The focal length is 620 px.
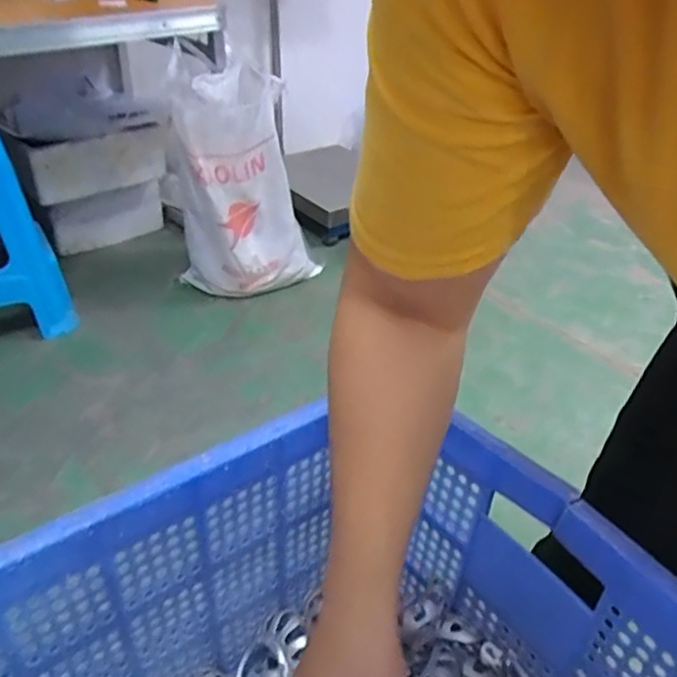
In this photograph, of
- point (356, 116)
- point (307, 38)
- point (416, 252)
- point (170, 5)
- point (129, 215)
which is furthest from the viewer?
point (356, 116)

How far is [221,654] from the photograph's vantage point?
569mm

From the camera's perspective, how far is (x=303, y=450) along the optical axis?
1.598 ft

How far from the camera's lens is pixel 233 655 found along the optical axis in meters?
0.577

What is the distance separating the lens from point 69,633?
1.428ft

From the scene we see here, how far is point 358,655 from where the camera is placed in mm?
362

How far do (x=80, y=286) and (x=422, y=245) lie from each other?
1.344 m

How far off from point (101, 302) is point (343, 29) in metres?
1.128

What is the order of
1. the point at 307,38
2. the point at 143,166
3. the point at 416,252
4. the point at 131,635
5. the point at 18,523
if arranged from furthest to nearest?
the point at 307,38, the point at 143,166, the point at 18,523, the point at 131,635, the point at 416,252

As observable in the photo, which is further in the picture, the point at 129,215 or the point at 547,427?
the point at 129,215

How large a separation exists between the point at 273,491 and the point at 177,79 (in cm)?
98.5

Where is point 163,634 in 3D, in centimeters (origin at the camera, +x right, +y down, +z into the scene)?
(-14.1, 23.9, 50.3)

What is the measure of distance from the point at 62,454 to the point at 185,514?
0.865 meters

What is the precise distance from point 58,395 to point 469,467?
3.458ft

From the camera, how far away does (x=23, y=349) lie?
4.558 feet

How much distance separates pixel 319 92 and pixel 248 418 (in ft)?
3.717

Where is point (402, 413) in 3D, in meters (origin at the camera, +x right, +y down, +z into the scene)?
(0.038, 0.044, 0.369)

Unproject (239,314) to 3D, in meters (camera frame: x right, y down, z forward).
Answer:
(-0.246, -0.059, 1.543)

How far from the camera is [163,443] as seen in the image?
1.234 m

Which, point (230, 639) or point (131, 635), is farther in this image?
point (230, 639)

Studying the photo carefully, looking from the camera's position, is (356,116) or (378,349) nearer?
(378,349)

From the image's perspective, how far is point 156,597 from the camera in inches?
18.70

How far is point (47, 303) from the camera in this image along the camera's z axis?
132.8 cm
